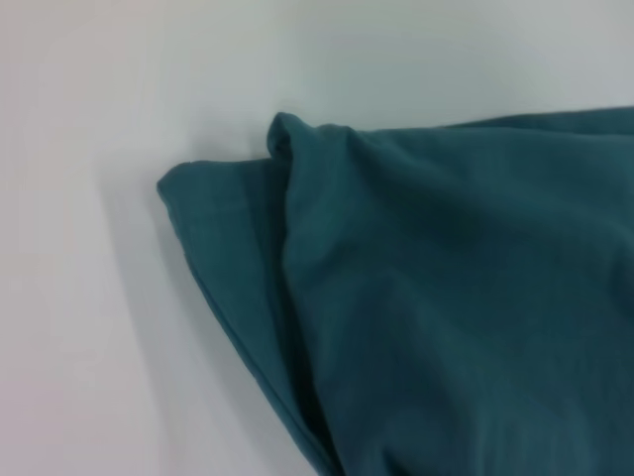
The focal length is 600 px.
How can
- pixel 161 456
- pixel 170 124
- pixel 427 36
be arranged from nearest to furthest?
1. pixel 161 456
2. pixel 170 124
3. pixel 427 36

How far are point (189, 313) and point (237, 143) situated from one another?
75 mm

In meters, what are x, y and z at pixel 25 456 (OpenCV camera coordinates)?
(-0.091, 0.069, 0.195)

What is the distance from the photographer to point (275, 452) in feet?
0.716

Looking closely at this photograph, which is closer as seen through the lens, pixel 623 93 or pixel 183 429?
pixel 183 429

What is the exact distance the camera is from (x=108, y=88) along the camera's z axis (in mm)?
242

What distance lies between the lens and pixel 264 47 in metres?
0.270

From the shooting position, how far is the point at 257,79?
264 mm

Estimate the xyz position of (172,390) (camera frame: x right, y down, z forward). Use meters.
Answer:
(-0.049, 0.053, 0.214)

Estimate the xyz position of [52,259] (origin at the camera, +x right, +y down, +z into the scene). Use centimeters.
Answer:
(-9.1, 0.6, 21.6)

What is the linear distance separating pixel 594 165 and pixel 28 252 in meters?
0.251

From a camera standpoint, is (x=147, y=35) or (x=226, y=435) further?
(x=147, y=35)

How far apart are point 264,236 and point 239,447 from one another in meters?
0.080

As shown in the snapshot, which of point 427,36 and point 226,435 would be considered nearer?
point 226,435

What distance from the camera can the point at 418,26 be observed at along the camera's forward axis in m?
0.300

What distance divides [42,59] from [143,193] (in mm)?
66

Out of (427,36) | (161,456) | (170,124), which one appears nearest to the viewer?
(161,456)

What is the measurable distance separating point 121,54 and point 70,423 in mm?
145

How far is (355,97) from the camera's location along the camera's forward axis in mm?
277

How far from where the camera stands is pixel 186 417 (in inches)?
8.38

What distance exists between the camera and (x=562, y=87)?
0.317m

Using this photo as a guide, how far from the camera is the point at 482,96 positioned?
29.9 centimetres

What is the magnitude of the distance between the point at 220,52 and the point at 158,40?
26 millimetres
